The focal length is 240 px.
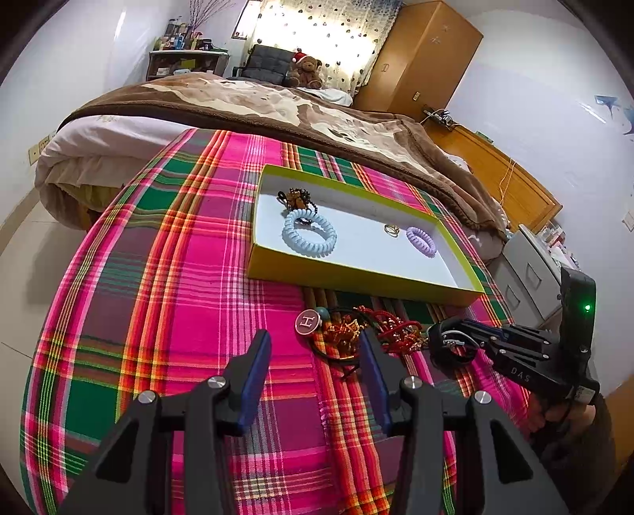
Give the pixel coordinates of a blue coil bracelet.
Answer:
(309, 234)

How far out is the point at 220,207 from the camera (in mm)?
234

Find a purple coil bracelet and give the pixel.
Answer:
(421,241)

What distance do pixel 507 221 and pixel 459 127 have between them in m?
0.977

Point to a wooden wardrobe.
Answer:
(424,56)

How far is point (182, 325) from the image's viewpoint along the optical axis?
0.142m

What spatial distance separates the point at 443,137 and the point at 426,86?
52.6cm

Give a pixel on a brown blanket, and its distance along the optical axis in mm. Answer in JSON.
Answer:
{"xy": [258, 103], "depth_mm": 821}

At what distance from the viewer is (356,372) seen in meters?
0.167

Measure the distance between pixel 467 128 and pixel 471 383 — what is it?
211.9 centimetres

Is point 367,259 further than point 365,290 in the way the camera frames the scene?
Yes

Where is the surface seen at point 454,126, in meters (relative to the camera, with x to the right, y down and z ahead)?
(1.164, -1.203, 1.490)

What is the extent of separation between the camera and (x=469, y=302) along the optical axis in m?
0.263

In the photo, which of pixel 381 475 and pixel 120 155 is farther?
pixel 120 155

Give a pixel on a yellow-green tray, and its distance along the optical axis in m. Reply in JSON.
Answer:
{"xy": [357, 277], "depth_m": 0.199}

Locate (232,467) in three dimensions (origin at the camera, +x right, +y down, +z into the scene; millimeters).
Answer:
(-44, 107, 96)

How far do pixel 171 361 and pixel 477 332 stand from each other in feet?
0.868

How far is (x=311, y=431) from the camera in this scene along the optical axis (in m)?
0.127

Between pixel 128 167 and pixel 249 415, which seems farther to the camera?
pixel 128 167

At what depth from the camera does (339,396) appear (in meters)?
0.150

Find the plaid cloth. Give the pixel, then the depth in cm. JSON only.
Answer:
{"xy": [178, 297], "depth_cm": 15.3}

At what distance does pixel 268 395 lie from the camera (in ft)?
0.441

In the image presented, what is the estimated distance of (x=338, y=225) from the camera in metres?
0.282
